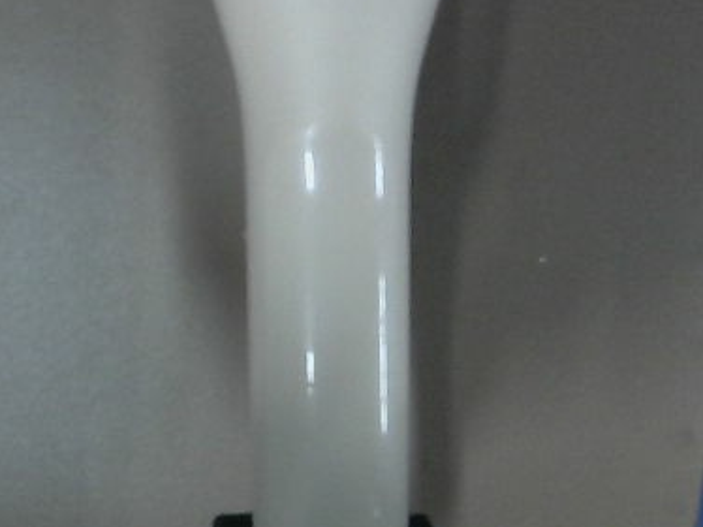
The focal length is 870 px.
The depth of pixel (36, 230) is 160 millimeters.
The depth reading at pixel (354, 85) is 121 millimeters.
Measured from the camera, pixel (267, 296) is 126 millimeters away.
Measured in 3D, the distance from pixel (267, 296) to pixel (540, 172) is 68 millimeters.
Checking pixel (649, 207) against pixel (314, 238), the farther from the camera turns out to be pixel (649, 207).
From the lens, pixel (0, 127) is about 153 millimeters away.
